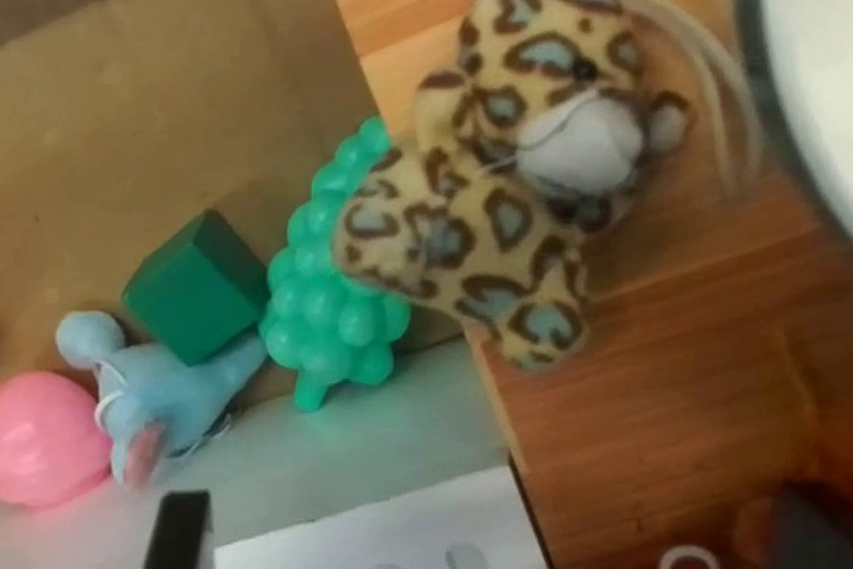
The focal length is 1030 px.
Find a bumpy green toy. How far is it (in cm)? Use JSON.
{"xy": [330, 325], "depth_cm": 27.5}
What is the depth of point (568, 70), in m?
0.160
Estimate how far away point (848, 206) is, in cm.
12.7
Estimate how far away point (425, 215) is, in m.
0.169
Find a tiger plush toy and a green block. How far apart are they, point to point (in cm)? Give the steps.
Tiger plush toy: pixel (541, 126), depth ≈ 16.1 cm
Green block: pixel (195, 294), depth ≈ 28.8 cm
Difference across the image ≈ 7.2 cm
Depth difference = 28.8 - 16.1 = 12.7 cm
Distance = √(difference across the image² + depth difference²) = √(7.2² + 12.7²) = 14.6 cm
